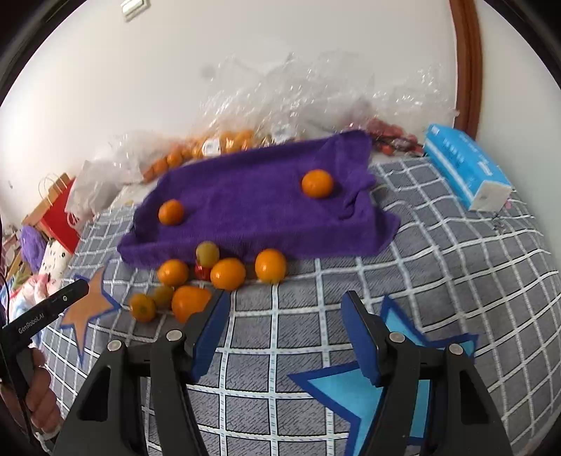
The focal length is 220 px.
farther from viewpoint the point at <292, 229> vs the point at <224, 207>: point at <224, 207>
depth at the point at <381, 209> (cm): 25
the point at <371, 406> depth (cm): 12
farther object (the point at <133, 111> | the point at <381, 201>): point at <133, 111>
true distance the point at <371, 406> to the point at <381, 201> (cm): 23
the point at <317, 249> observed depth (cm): 22
